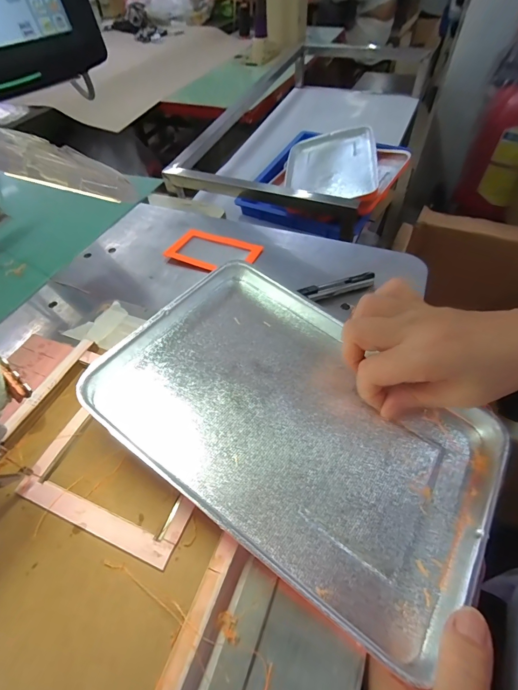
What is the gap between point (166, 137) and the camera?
2.037m

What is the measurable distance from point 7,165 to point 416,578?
10.72 inches

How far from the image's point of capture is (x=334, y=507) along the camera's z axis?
0.215 metres

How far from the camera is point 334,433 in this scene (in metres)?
0.246

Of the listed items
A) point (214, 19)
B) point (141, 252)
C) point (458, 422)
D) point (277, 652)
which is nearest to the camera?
point (277, 652)

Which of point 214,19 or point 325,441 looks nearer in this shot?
point 325,441

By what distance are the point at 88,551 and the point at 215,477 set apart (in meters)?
0.092

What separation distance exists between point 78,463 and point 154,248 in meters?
0.276

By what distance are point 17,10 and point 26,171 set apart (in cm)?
31.4

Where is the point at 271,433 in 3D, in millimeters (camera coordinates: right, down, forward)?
(8, 63, 238)

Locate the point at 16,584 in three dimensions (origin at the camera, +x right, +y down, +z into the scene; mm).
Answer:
(-148, 147, 200)

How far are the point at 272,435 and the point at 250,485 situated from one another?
3.8 cm

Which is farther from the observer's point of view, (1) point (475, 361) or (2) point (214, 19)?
(2) point (214, 19)

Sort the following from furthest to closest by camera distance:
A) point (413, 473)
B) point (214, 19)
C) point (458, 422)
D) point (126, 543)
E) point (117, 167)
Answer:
point (214, 19) > point (117, 167) > point (458, 422) > point (413, 473) > point (126, 543)

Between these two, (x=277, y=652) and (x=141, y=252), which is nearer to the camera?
(x=277, y=652)

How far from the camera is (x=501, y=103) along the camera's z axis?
116.1 centimetres

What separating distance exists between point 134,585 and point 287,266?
348 mm

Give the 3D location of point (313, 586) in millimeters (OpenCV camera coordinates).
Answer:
(30, 136, 187)

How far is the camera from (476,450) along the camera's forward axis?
253 millimetres

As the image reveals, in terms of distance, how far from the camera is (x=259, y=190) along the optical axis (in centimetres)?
63.5

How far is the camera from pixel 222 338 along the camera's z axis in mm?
277

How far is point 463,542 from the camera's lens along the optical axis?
0.698ft

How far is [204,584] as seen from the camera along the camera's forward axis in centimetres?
18.8
